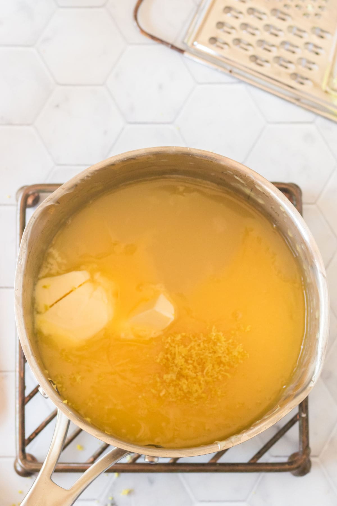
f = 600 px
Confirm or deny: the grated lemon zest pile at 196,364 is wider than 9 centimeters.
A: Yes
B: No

B

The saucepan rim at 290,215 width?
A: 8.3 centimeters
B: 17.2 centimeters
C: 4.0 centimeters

B

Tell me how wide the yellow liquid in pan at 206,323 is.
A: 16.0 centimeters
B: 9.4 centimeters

A

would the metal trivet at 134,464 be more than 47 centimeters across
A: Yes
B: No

B

